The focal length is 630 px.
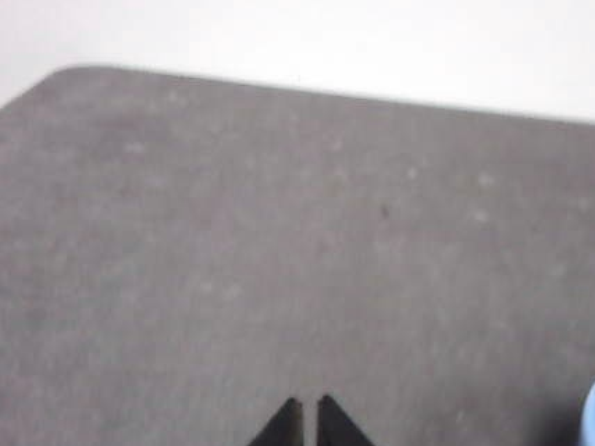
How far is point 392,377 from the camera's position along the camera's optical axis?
0.318 meters

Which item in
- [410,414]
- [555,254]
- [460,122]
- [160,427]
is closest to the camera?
[160,427]

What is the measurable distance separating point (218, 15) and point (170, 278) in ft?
1.315

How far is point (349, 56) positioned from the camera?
701 mm

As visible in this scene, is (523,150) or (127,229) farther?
(523,150)

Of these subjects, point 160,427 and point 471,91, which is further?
point 471,91

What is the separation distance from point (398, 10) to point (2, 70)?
1.433 feet

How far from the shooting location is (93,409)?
0.281 meters

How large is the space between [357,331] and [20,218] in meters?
0.235

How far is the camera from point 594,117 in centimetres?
72.3

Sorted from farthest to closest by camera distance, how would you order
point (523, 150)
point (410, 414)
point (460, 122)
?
point (460, 122), point (523, 150), point (410, 414)

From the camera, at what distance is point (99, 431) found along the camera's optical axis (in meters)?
0.270

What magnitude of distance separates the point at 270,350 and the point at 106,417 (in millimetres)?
88

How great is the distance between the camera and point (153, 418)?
279 mm

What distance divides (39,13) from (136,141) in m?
0.246

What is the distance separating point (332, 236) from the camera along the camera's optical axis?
43.9 centimetres

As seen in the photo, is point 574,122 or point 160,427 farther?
point 574,122

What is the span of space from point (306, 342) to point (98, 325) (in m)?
0.110

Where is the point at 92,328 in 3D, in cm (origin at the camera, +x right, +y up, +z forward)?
(-10.7, -5.5, 32.9)

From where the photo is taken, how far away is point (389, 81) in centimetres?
71.2

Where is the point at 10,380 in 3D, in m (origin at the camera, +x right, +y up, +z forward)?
(-0.132, -0.073, 0.291)

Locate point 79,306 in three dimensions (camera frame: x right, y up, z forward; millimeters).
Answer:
(-118, -46, 344)

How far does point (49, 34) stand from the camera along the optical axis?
701 millimetres
